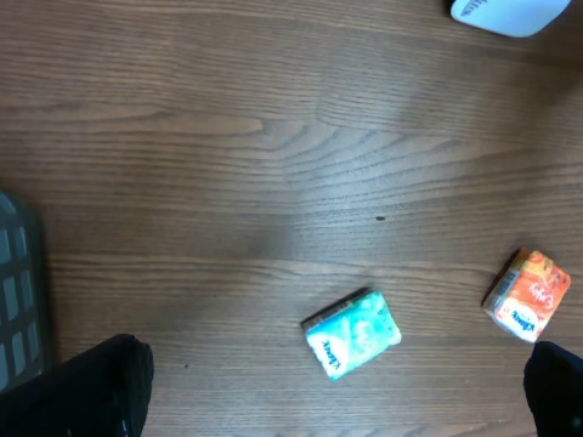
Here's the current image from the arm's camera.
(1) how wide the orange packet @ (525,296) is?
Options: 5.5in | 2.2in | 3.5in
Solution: 2.2in
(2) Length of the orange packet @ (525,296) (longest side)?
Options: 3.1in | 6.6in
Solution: 3.1in
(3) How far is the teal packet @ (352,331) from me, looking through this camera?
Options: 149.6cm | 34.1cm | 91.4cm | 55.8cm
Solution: 34.1cm
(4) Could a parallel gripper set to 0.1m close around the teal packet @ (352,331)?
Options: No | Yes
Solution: Yes
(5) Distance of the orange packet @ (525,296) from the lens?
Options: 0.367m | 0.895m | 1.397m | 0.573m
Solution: 0.367m
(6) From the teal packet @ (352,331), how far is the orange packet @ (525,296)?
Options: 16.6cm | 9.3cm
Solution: 16.6cm
